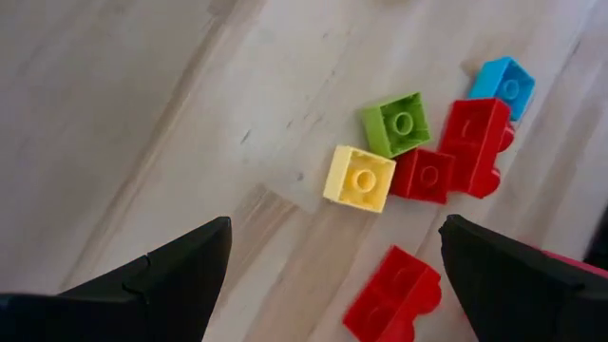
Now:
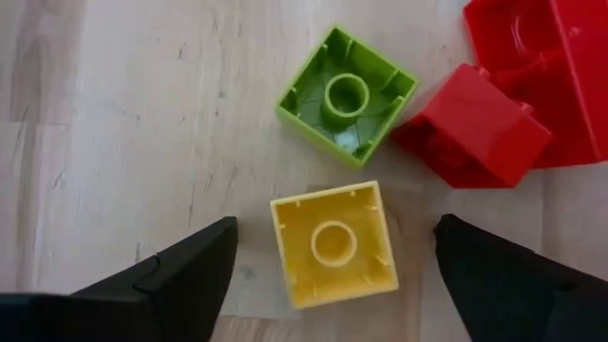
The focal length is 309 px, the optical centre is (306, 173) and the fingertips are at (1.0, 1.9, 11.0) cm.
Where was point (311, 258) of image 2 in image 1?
[351, 182]
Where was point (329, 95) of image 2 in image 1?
[396, 119]
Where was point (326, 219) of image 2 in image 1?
[367, 168]
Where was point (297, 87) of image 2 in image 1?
[384, 107]
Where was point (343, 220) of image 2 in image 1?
[374, 172]
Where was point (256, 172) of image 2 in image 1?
[330, 125]
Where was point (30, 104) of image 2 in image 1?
[225, 8]
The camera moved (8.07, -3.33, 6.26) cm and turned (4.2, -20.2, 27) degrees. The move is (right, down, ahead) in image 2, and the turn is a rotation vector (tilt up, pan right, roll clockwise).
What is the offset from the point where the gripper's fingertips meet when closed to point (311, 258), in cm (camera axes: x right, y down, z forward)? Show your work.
Same point in image 1: (351, 182)
Lens distortion: small
Corrected for the turn = (351, 182) rotated by (-4.2, 20.2, -27) degrees = (474, 155)
Disparity in x = 474 - 311 = 163 px
Pixels from centre = 474 - 306 = 168 px
Depth = (focal length × move right - pixels from centre × move ahead) / disparity = (309 × 8.07 - 168 × 6.26) / 163 = (2493.63 - 1051.68) / 163 = 1441.95 / 163 = 8.8 cm
Right of the camera = (x - centre x) × depth / focal length = (311 - 306) × 8.8 / 309 = 0.1 cm
Down from the camera = (y - centre y) × depth / focal length = (258 - 173) × 8.8 / 309 = 2.4 cm
Offset = (right, down, depth) - fingertips = (0.1, 2.4, 8.8) - (1.0, 1.9, 11.0) = (-0.9, 0.5, -2.2) cm
Is that point where the fingertips would close? yes
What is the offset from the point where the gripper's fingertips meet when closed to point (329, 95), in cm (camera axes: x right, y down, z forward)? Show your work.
Same point in image 1: (396, 119)
Lens distortion: small
Corrected for the turn = (396, 119) rotated by (-4.2, 20.2, -27) degrees = (489, 67)
Disparity in x = 489 - 329 = 160 px
Pixels from centre = 489 - 306 = 183 px
Depth = (focal length × move right - pixels from centre × move ahead) / disparity = (309 × 8.07 - 183 × 6.26) / 160 = (2493.63 - 1145.58) / 160 = 1348.05 / 160 = 8.4 cm
Right of the camera = (x - centre x) × depth / focal length = (329 - 306) × 8.4 / 309 = 0.6 cm
Down from the camera = (y - centre y) × depth / focal length = (95 - 173) × 8.4 / 309 = -2.1 cm
Offset = (right, down, depth) - fingertips = (0.6, -2.1, 8.4) - (1.0, 1.9, 11.0) = (-0.4, -4.0, -2.6) cm
Is that point where the fingertips would close? no
